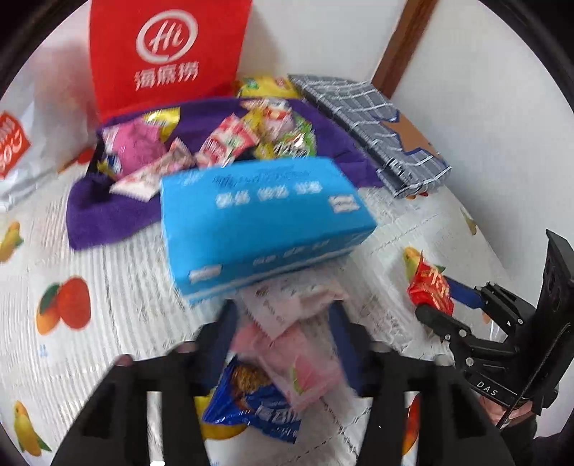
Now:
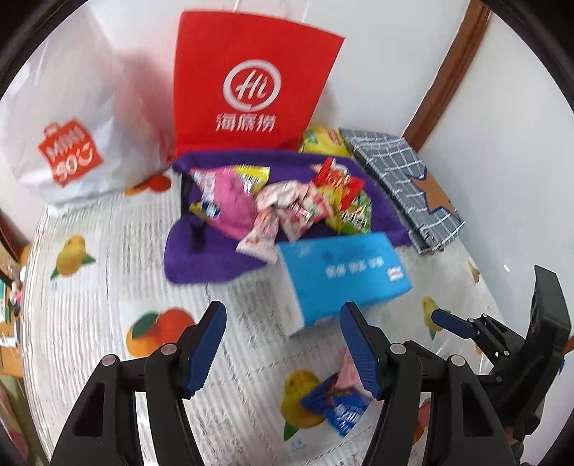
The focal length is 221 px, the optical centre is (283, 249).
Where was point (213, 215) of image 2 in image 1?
[119, 170]
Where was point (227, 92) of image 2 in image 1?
[141, 48]
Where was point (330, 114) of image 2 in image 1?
[278, 63]
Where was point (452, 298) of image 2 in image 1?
[446, 251]
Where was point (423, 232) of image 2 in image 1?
[395, 167]
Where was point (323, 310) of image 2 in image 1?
[206, 257]
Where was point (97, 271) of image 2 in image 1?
[23, 251]
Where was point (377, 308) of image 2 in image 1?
[333, 264]
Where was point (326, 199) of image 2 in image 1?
[247, 125]
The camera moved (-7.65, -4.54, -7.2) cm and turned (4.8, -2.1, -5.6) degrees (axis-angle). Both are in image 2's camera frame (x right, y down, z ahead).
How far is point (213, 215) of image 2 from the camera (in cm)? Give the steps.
Same point in image 1: (119, 170)
Lens distortion: too large to triangulate
Depth: about 26.6 cm
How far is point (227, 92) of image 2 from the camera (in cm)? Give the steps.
Same point in image 1: (141, 48)
Lens distortion: too large to triangulate
Depth: about 25.1 cm
